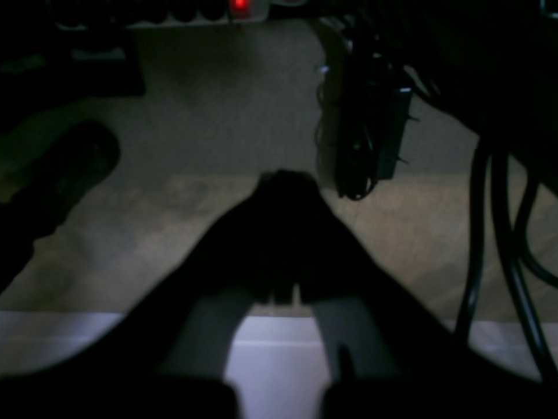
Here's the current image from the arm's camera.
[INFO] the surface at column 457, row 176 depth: 713 mm
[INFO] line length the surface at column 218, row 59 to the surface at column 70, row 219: 594 mm
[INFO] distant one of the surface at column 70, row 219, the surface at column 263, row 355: The surface at column 263, row 355
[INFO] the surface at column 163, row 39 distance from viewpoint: 547 mm
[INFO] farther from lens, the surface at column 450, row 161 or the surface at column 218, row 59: The surface at column 450, row 161
